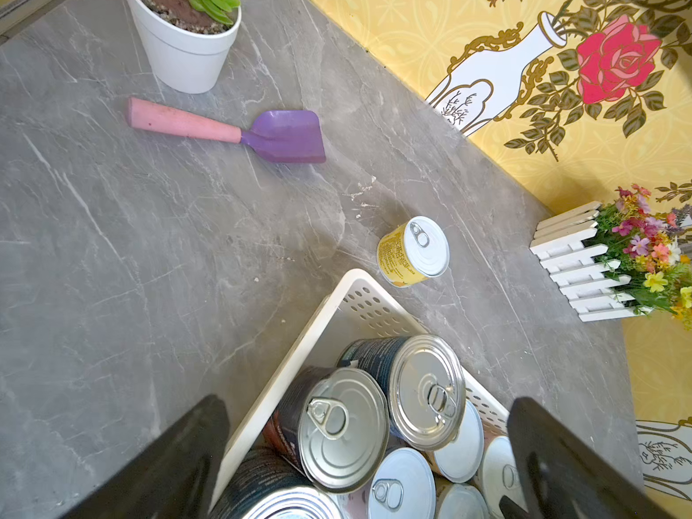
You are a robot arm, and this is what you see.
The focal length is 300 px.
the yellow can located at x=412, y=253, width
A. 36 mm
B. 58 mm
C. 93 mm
C
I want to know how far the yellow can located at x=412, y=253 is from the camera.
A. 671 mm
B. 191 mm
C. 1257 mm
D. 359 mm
D
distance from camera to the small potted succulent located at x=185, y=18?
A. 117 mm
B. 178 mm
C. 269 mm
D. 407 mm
C
